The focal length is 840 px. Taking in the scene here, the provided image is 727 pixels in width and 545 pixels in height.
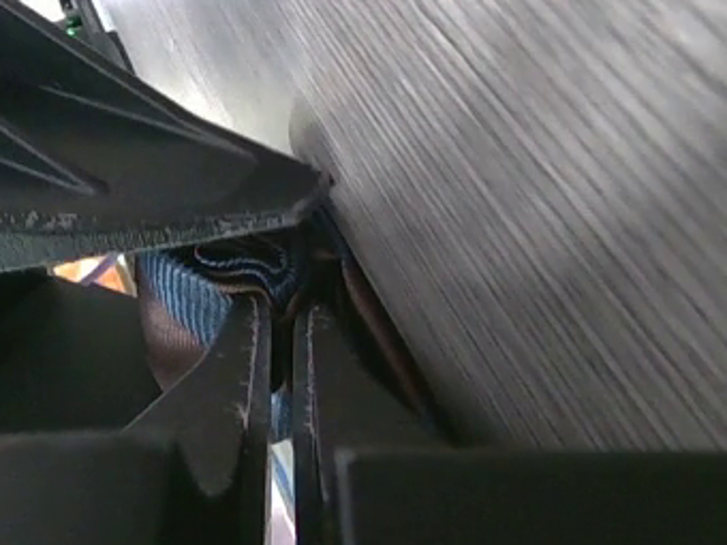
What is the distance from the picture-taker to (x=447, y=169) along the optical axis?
0.093 metres

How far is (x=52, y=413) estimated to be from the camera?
165mm

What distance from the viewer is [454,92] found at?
84 mm

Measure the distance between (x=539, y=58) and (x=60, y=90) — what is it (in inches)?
4.36

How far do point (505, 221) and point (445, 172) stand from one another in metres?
0.012

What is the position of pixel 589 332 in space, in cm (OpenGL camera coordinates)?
(2.0, -0.5, -7.7)

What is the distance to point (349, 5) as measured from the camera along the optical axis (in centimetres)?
10.1

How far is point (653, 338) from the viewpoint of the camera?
68mm

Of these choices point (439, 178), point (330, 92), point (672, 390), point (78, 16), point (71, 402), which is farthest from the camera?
point (78, 16)

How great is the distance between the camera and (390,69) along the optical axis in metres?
0.097

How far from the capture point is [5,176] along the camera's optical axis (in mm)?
132

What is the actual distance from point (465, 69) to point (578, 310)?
0.99 inches

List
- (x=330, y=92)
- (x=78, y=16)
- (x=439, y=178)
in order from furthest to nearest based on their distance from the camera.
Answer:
(x=78, y=16) → (x=330, y=92) → (x=439, y=178)

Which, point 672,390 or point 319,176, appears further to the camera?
point 319,176

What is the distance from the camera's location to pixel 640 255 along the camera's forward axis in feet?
0.215

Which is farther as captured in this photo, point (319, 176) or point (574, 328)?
point (319, 176)

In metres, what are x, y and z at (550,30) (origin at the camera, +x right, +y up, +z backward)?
(0.014, 0.019, -0.065)

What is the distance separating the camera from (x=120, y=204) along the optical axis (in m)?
0.127

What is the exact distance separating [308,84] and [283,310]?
1.54 inches

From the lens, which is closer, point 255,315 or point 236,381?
point 236,381

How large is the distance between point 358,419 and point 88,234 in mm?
56

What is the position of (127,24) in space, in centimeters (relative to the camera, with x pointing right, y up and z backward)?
(-10.2, 10.8, -35.1)
